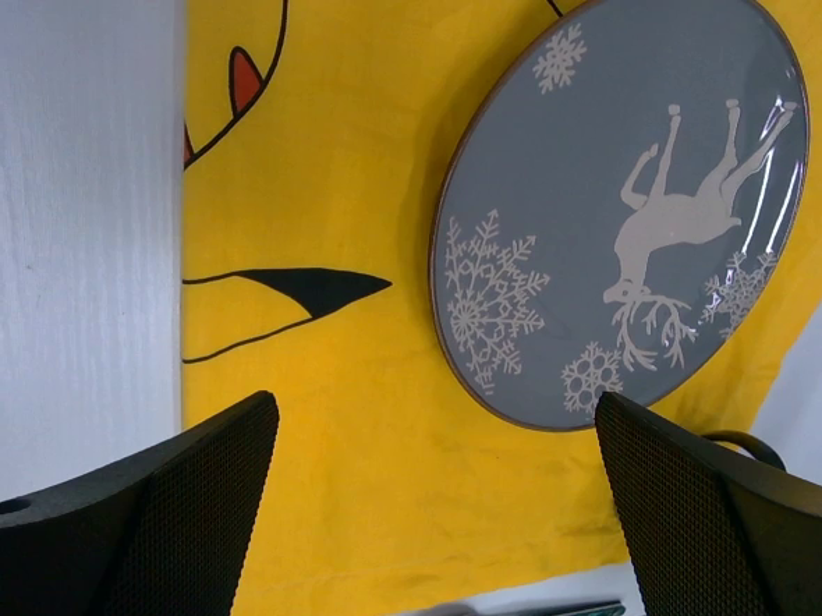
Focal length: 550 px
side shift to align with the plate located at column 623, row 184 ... 8.7 centimeters to the right
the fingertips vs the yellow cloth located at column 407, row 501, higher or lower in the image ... higher
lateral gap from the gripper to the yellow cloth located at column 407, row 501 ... 1.8 centimeters to the left
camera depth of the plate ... 25.5 centimeters
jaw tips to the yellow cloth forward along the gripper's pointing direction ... 4.1 centimeters
